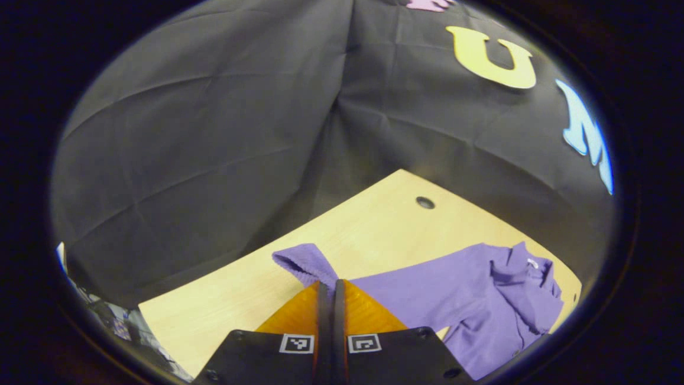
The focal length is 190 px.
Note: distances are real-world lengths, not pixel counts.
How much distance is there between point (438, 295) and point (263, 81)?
2.909 feet

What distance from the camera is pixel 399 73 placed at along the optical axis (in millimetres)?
603

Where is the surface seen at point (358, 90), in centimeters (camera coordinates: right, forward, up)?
(8.5, 76.8, 54.1)

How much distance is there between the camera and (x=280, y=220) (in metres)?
1.020

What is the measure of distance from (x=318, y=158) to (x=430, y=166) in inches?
23.90

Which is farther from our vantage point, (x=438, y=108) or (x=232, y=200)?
(x=232, y=200)

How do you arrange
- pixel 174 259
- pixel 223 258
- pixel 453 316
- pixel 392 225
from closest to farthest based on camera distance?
1. pixel 453 316
2. pixel 392 225
3. pixel 174 259
4. pixel 223 258

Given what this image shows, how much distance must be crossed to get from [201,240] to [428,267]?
86.3 centimetres

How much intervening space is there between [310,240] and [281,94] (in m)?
0.687

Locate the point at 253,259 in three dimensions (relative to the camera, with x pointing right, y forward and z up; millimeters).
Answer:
(-147, 272, -125)

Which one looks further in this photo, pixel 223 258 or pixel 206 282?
pixel 223 258

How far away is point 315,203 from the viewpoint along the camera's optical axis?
1207mm

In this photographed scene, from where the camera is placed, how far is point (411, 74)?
572mm

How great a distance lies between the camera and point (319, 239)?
0.338 m

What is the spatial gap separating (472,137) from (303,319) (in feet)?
2.283

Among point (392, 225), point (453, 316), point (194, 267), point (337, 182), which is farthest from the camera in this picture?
point (337, 182)

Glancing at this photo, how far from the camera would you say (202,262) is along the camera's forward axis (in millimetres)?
676

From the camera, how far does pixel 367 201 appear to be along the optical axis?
47.0cm

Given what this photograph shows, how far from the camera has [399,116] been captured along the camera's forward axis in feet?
2.234

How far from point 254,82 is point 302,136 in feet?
1.282

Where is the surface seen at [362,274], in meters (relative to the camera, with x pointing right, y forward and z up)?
(0.034, 0.279, -0.150)

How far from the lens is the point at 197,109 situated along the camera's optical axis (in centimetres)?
43.3
